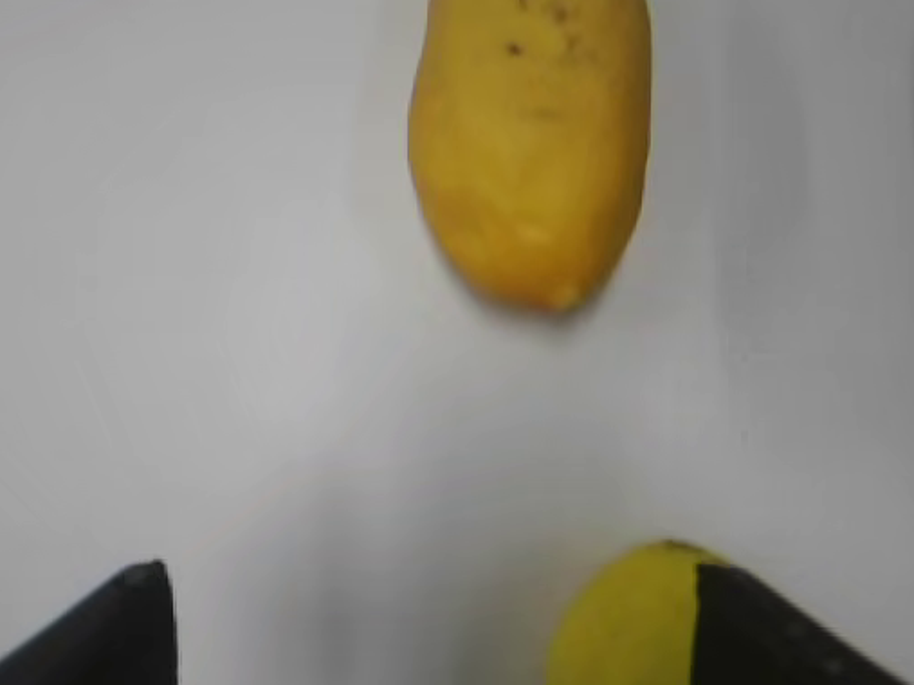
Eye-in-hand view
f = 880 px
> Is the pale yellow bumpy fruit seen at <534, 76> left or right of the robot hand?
To bring the tool in line with the pale yellow bumpy fruit seen at <534, 76>, nudge it right.
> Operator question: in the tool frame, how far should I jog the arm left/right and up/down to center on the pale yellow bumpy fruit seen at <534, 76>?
In the gripper frame, pointing the fingers straight at the pale yellow bumpy fruit seen at <534, 76> calls for a shift of 2.4 cm right and 6.7 cm up.
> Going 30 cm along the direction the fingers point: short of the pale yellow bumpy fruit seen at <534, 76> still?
no
